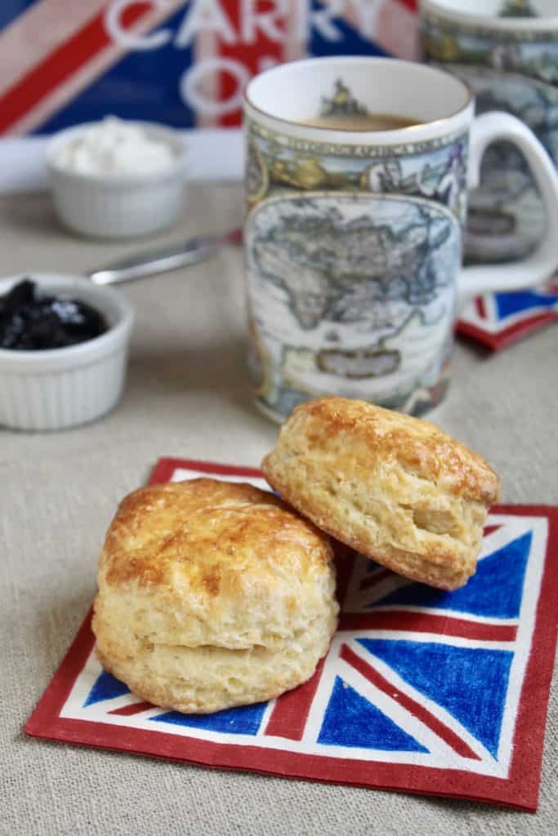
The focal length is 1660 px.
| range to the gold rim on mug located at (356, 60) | 23 inches. |
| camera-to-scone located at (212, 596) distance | 17 inches. |
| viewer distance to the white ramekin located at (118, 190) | 27 inches. |
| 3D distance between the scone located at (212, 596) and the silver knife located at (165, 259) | 10 inches. |
